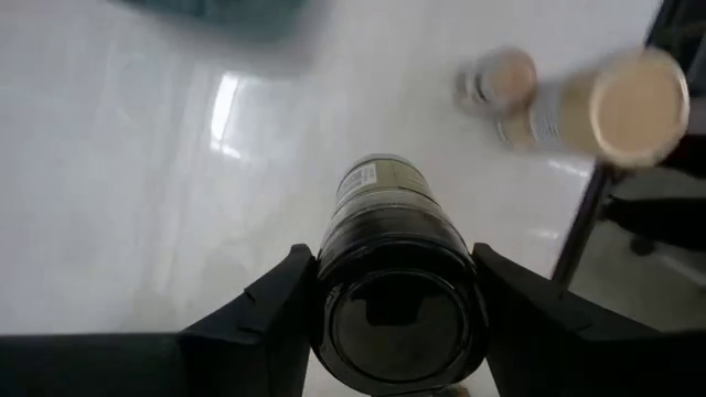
For this image, determine the depth of the surface at 186,64. Answer in a sentence.
Answer: Seen from the camera, the surface at 186,64 lies at a depth of 26.8 centimetres.
Determine whether the surface at 648,92 or the surface at 261,268 is closer to the camera. Answer in a sentence.
Answer: Checking the surface at 648,92 against the surface at 261,268, the one with less depth is the surface at 648,92.
What's the distance to the dark lid at 398,275 from the camera position? Answer in a sentence.
Answer: The distance from the camera to the dark lid at 398,275 is 7.5 centimetres.
